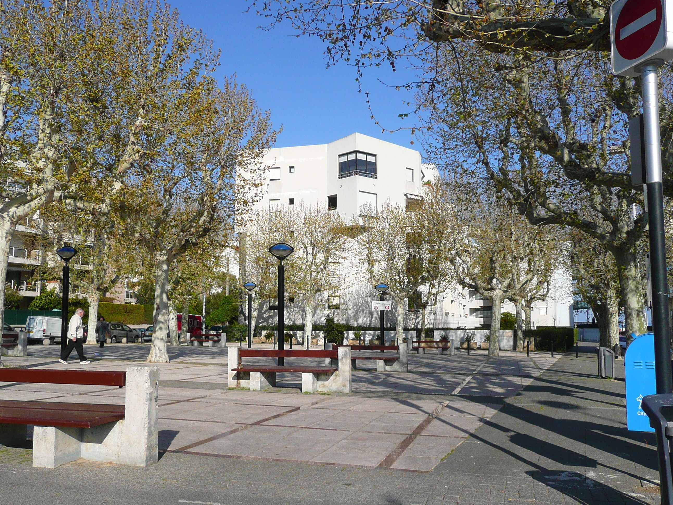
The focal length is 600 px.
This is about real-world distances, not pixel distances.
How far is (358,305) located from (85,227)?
31524 millimetres

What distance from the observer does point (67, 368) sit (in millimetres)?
16210

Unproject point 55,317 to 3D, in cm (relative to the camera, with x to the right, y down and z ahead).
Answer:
(-1697, 391, 3613)

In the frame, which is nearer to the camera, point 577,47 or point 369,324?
point 577,47

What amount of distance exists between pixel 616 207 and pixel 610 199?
2.70 ft

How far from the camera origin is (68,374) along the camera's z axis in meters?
5.92

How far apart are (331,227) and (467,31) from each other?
32.8 metres

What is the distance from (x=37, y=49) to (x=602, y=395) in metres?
16.2

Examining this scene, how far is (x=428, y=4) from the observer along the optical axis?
790cm

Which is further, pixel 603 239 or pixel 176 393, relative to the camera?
pixel 603 239

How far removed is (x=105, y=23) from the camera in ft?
56.5

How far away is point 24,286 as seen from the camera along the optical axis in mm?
50611

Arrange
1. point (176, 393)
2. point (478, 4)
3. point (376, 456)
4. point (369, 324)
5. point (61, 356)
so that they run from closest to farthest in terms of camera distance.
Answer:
point (376, 456), point (478, 4), point (176, 393), point (61, 356), point (369, 324)

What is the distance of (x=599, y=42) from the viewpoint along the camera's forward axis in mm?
7240

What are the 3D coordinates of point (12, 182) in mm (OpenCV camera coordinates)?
(-9483, -2060, 17503)

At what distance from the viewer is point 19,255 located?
165 feet

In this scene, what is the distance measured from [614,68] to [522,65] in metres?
5.65

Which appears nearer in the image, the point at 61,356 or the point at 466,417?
the point at 466,417

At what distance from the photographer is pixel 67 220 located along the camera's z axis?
22.8m

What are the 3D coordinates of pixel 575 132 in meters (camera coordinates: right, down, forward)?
(5.72, -2.86, 14.62)

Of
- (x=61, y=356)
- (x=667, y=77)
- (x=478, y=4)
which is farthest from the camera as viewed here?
(x=61, y=356)

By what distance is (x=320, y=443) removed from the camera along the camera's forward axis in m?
7.20

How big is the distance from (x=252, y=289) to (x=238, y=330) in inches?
119
